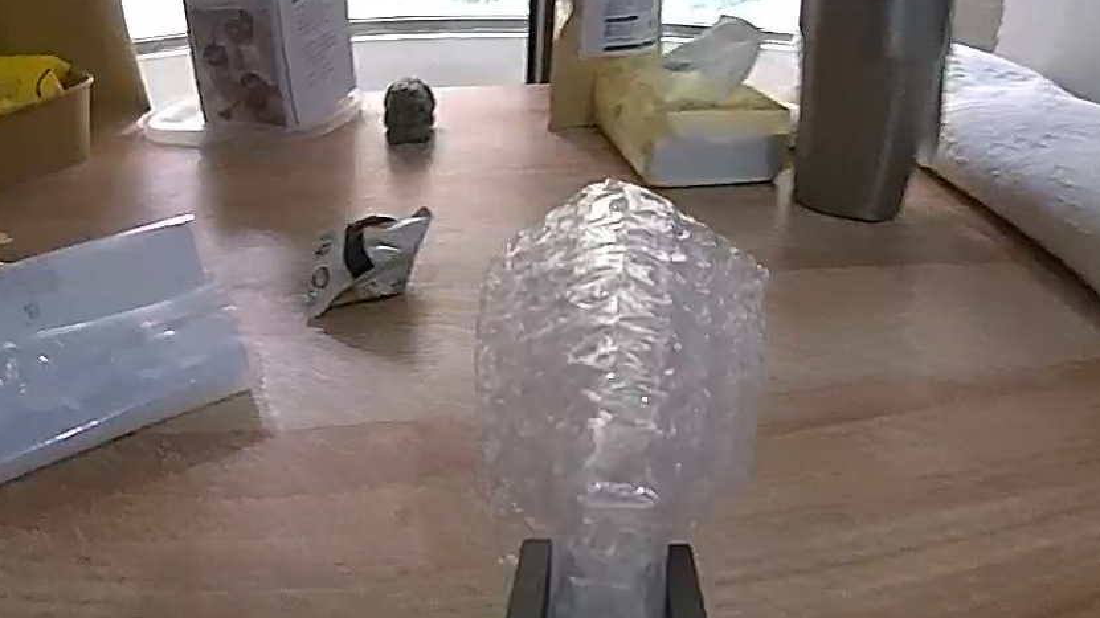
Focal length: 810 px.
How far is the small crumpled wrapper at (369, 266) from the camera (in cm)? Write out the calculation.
Real span ≈ 3.7 cm
Edge pixels: (355, 219), (379, 301)
Apparent span = √((379 - 355)² + (301 - 219)²) = 85 px
Distance from the camera = focal length × real span / apparent span = 810 × 3.7 / 85 = 35.3 cm
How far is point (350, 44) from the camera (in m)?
0.577
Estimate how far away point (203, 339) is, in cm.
27.8
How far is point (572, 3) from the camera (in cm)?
52.0
